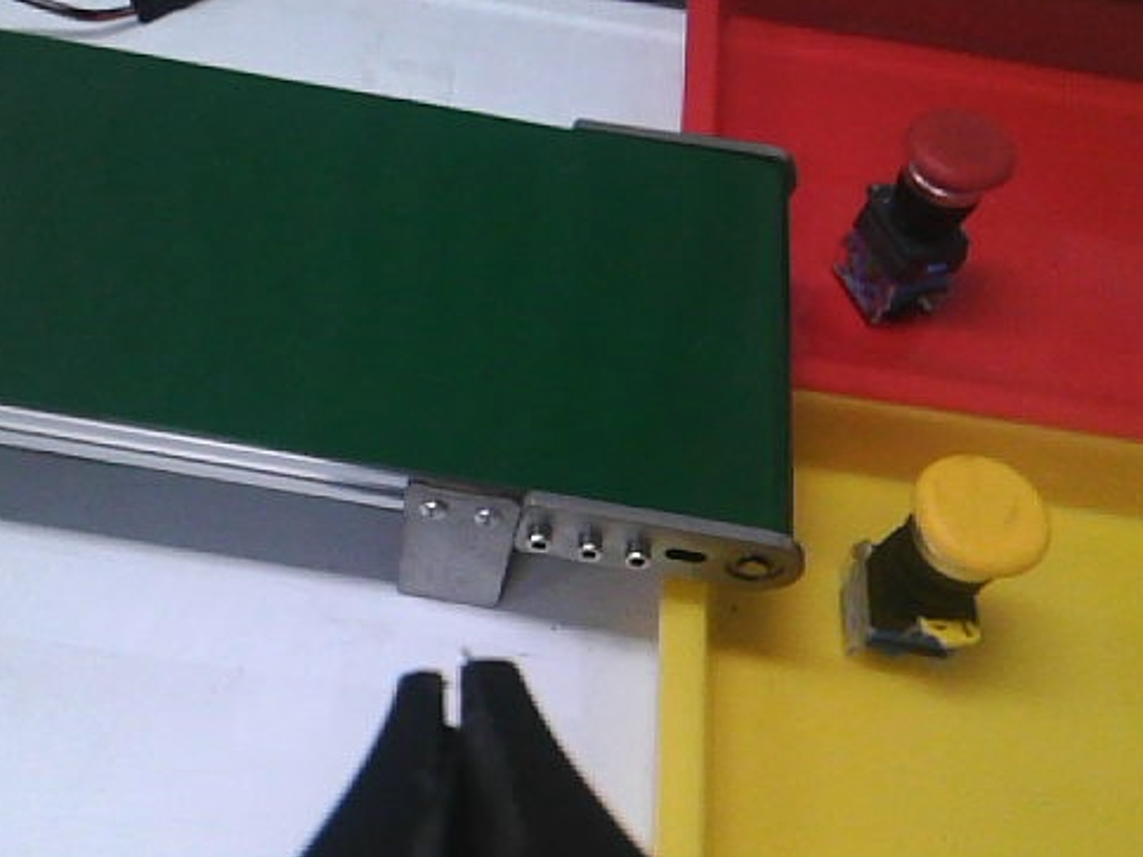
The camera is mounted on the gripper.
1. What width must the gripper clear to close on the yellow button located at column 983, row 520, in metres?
0.036 m.
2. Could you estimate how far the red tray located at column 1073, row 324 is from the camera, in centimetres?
46.6 cm.
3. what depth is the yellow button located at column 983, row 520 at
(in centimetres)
32.7 cm.
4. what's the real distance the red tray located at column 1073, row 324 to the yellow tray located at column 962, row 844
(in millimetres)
224 mm.
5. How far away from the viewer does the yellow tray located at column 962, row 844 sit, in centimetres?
35.1 cm.
